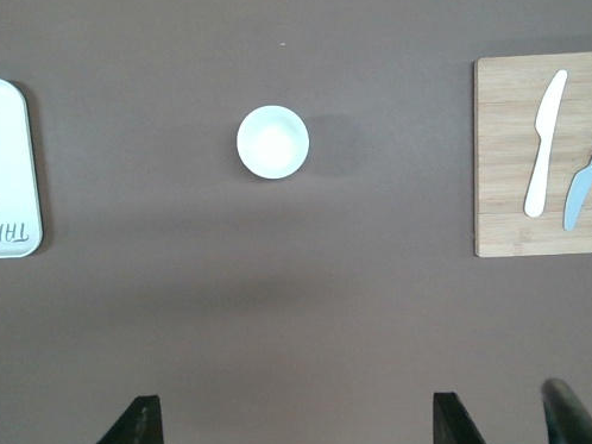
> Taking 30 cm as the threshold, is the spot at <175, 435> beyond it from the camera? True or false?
true
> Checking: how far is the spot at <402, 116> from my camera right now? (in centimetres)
Somewhere near 55.5 cm.
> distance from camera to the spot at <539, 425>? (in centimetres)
58.9 cm or so.
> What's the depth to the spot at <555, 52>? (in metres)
It's roughly 0.530 m from the lens.
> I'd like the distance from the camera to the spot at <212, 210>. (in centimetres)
59.0 cm or so.
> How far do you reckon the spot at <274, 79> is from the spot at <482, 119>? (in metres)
0.254 m
